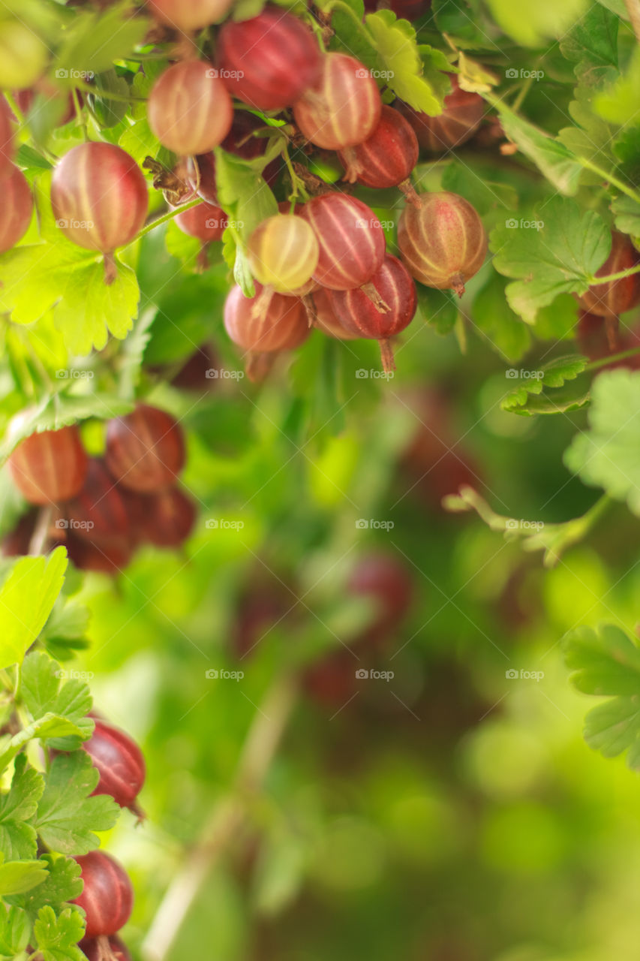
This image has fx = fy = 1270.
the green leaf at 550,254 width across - 1 inch.
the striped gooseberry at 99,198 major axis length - 1 inch.
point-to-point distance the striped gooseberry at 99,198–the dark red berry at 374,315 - 2 inches.
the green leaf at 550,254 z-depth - 9 inches.
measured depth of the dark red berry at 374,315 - 9 inches.
